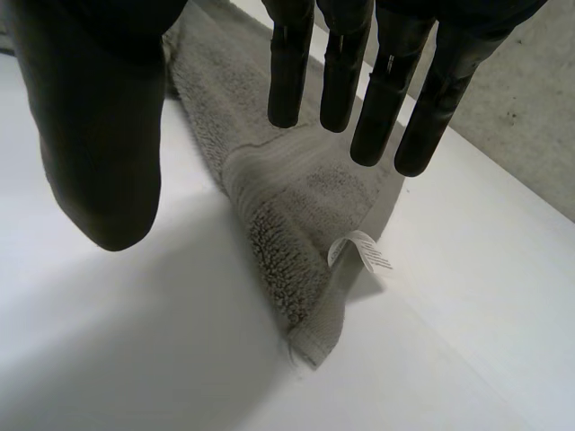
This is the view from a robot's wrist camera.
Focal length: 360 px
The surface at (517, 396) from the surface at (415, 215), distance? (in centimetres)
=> 15.6 cm
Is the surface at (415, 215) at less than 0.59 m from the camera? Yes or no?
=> yes
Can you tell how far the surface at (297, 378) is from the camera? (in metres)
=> 0.151 m
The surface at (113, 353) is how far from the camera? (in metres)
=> 0.130 m
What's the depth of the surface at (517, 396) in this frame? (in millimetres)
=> 209 mm
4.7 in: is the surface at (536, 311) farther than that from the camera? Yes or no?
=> yes
